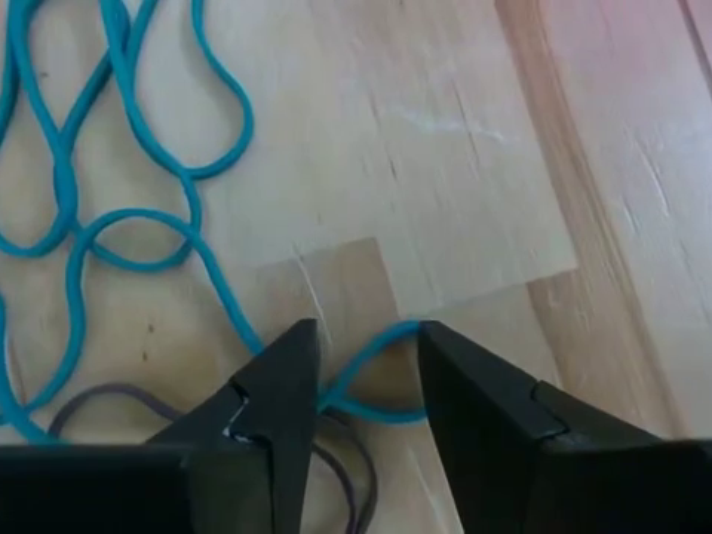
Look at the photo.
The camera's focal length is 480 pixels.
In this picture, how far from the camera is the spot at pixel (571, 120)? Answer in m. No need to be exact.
about 0.12m
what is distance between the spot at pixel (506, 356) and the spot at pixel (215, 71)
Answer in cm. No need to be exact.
about 10cm
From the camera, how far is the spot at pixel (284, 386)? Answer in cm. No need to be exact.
about 7cm
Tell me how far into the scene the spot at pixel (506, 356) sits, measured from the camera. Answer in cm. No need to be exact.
about 11cm
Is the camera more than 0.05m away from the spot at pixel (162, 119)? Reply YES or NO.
YES
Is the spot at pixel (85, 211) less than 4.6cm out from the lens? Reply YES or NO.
NO
